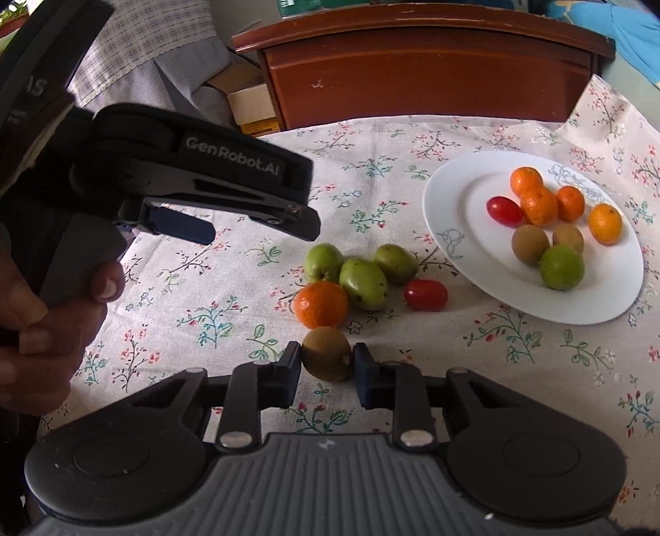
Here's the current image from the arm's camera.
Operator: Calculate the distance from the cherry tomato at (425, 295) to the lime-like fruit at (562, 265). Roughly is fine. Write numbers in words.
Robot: Four inches.
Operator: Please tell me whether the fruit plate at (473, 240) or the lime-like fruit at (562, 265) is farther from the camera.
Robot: The fruit plate.
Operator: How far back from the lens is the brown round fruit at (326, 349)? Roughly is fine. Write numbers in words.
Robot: Five inches.
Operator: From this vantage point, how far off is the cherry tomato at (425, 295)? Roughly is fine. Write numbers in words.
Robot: Seven inches.
